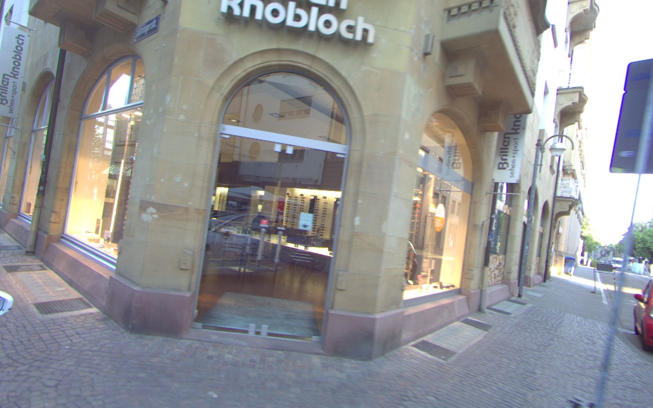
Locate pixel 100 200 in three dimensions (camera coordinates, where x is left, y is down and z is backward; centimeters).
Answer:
(439, -23, -648)

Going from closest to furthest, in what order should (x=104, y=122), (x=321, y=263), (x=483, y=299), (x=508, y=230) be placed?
(x=104, y=122) < (x=483, y=299) < (x=321, y=263) < (x=508, y=230)

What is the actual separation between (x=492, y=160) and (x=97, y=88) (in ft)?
25.2

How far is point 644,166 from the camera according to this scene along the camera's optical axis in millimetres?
2497

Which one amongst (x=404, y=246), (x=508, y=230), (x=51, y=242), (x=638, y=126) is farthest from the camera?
(x=508, y=230)

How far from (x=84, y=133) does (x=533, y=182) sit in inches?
496

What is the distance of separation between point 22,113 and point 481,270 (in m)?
11.8

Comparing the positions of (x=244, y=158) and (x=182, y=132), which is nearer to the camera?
(x=182, y=132)

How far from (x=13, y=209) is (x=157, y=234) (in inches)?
306

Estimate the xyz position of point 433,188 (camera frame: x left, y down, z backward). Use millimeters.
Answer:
(-1873, -421, -5967)

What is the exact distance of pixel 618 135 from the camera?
8.69ft

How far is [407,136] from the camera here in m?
3.99

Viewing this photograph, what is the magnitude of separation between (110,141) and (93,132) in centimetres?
30

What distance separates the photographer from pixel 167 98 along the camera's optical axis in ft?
11.6

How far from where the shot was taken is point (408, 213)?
13.8ft

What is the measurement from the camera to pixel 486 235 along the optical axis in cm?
725

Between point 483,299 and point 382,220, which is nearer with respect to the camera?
point 382,220

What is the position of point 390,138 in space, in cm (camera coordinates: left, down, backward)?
(-71, -82, -381)

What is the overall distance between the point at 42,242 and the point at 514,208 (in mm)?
11468

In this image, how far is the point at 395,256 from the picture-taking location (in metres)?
3.97

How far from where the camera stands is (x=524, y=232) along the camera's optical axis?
1269 cm

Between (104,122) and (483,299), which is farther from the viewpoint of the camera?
(483,299)

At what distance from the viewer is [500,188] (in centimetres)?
727
